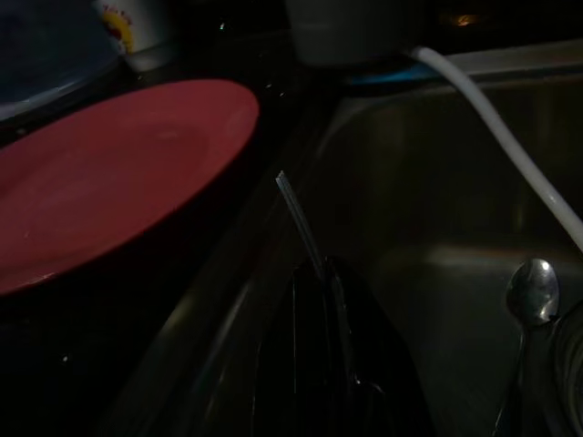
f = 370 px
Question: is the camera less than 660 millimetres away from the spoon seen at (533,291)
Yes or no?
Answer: Yes.

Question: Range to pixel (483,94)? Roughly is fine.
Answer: 278 millimetres.

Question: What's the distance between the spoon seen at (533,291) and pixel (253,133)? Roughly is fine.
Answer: 296 millimetres.

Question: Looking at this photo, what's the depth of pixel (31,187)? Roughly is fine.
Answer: 244 millimetres.

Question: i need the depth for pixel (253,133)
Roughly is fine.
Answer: 181 millimetres.

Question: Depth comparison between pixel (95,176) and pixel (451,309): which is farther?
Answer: Pixel (451,309).

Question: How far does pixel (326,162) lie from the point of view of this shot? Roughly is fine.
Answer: 263 millimetres.

